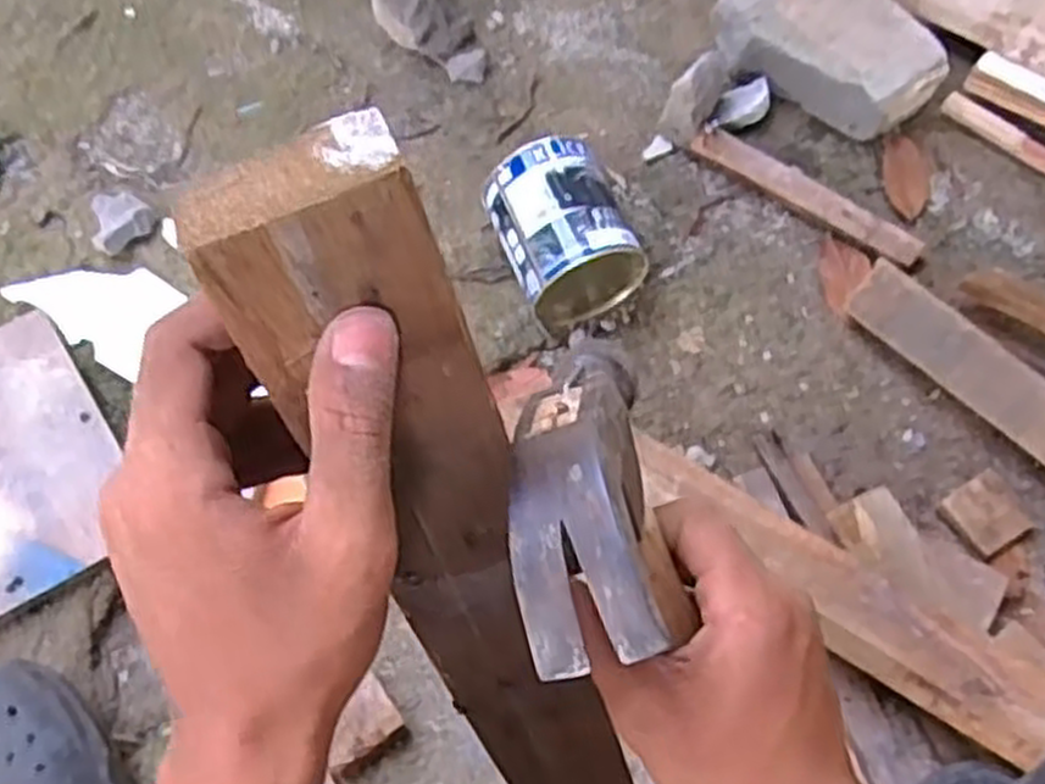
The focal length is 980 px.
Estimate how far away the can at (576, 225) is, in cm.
88.3
